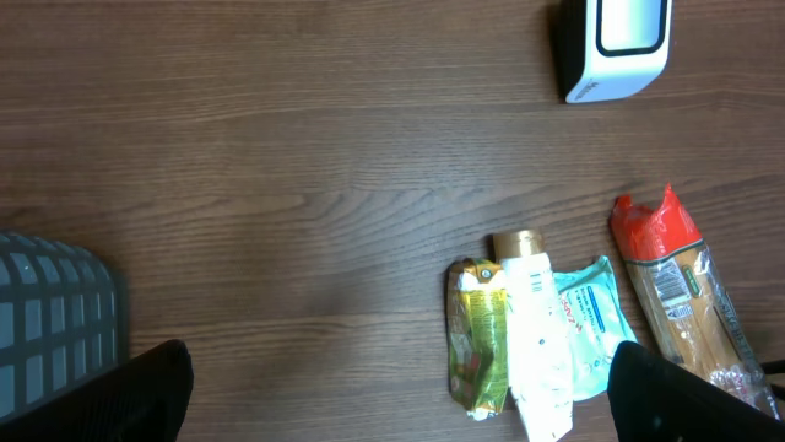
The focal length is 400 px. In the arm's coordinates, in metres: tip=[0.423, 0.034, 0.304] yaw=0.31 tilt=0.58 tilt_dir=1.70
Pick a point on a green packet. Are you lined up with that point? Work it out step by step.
Green packet: at (478, 281)
Going straight down, the gripper lands at: (358, 289)
Gap right in the picture ≈ 0.107 m
Gap up in the picture ≈ 0.011 m
Picture right, in the arm's axes = (cos(yaw), sin(yaw)) = (cos(0.31), sin(0.31)) = (0.952, 0.305)
Picture up, in the arm's axes = (-sin(yaw), cos(yaw)) = (-0.305, 0.952)
Move = gap right × picture right + gap up × picture up = 0.107 × (0.952, 0.305) + 0.011 × (-0.305, 0.952) = (0.099, 0.043) m
Goal = tip + move = (0.423, 0.034) + (0.099, 0.043) = (0.522, 0.077) m
Length of the move = √(0.099² + 0.043²) = 0.108 m
Lined up (within 0.02 m)? 0.108 ≥ 0.02, so no
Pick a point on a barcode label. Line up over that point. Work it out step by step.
Barcode label: at (669, 278)
Going straight down, the gripper lands at: (358, 289)
Gap right in the picture ≈ 0.309 m
Gap up in the picture ≈ 0.013 m
Picture right, in the arm's axes = (cos(yaw), sin(yaw)) = (cos(0.31), sin(0.31)) = (0.952, 0.305)
Picture up, in the arm's axes = (-sin(yaw), cos(yaw)) = (-0.305, 0.952)
Move = gap right × picture right + gap up × picture up = 0.309 × (0.952, 0.305) + 0.013 × (-0.305, 0.952) = (0.290, 0.107) m
Goal = tip + move = (0.423, 0.034) + (0.290, 0.107) = (0.713, 0.141) m
Length of the move = √(0.290² + 0.107²) = 0.309 m
Lined up before the move (within 0.02 m)? 0.309 ≥ 0.02, so no
